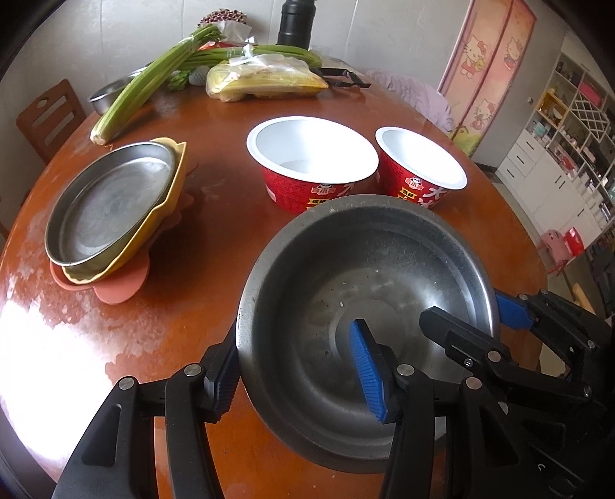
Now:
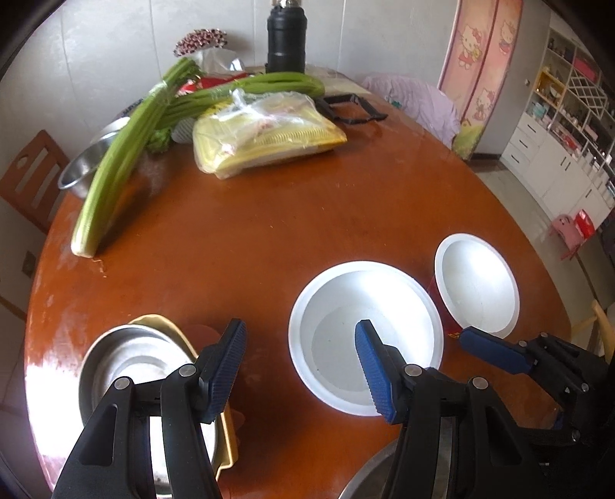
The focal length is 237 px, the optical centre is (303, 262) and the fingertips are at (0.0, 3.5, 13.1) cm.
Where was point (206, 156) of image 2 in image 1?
[215, 82]
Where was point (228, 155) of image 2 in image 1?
[232, 80]
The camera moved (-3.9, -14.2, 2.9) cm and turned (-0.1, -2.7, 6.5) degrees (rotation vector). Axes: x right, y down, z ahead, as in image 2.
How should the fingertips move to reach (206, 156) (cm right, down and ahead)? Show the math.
Same point in image 1: (215, 82)
Lens distortion: too large to triangulate
Depth by eye ~ 26.9 cm
Right of the camera ~ -12.7 cm
Down from the camera ~ -14.0 cm
Offset = (right, down, depth) - fingertips = (-12.7, -14.0, 26.9) - (0.0, 3.5, 13.1) = (-12.7, -17.5, 13.8) cm
If I closed now, would that point be between the fingertips? no
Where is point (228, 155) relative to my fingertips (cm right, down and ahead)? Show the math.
Same point in image 1: (232, 80)
Lens distortion: too large to triangulate
Depth by eye ~ 25.4 cm
Right of the camera ~ -9.0 cm
Down from the camera ~ -12.9 cm
Offset = (right, down, depth) - fingertips = (-9.0, -12.9, 25.4) - (0.0, 3.5, 13.1) = (-9.0, -16.4, 12.3) cm
If I closed now, would that point be between the fingertips? no
